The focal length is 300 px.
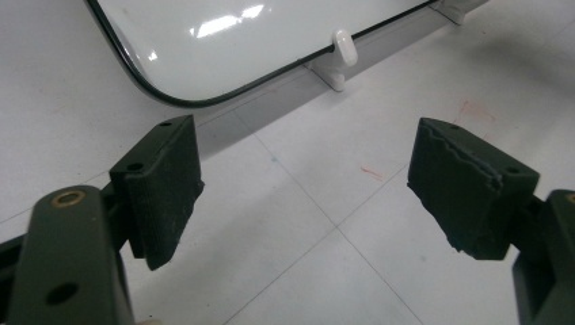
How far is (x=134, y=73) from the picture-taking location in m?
0.12

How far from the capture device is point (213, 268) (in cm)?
13.2

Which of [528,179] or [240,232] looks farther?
[240,232]

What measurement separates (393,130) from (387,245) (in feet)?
0.26

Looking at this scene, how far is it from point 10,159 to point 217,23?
12.1 centimetres

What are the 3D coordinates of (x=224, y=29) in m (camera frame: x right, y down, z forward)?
(-0.031, -0.066, 0.144)

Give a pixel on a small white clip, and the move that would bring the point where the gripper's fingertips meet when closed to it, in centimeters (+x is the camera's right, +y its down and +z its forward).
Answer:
(343,46), offset (3.0, -6.6, 7.2)

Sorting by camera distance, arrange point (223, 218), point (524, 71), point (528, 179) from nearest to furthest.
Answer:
point (528, 179) < point (223, 218) < point (524, 71)

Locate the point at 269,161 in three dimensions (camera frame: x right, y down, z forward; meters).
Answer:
(-0.010, -0.001, 0.167)

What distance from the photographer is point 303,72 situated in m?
0.21

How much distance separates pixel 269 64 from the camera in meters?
0.16

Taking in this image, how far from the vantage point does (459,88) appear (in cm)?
23.1

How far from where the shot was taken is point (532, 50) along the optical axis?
11.06 inches

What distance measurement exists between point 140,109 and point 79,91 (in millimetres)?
37

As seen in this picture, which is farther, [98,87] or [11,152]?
[98,87]

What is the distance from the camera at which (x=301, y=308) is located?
13.0 centimetres

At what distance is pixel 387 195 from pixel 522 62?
216mm

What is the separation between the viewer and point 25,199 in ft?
0.44
